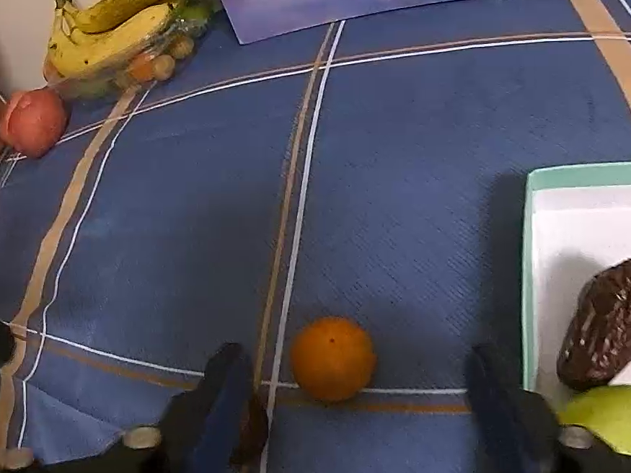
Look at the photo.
Does sliding the small orange @ (329,355) across to the green fruit @ (622,414) bring it closer to the camera or take it farther from the camera?
Options: closer | farther
closer
From what you can see, is the small orange @ (329,355) too wide to fit between fingers opened to 2.2 centimetres?
Options: Yes | No
Yes
In image coordinates, is the dark brown fruit @ (622,307) located right or left of the small orange @ (329,355)?
Options: left | right
right
Moving the green fruit @ (622,414) toward the small orange @ (329,355): is that a move to the left or to the right in this view?
Options: right | left
left
For moving the dark brown fruit @ (622,307) to the green fruit @ (622,414), state the direction in the image: up or down.
Options: up | down
down
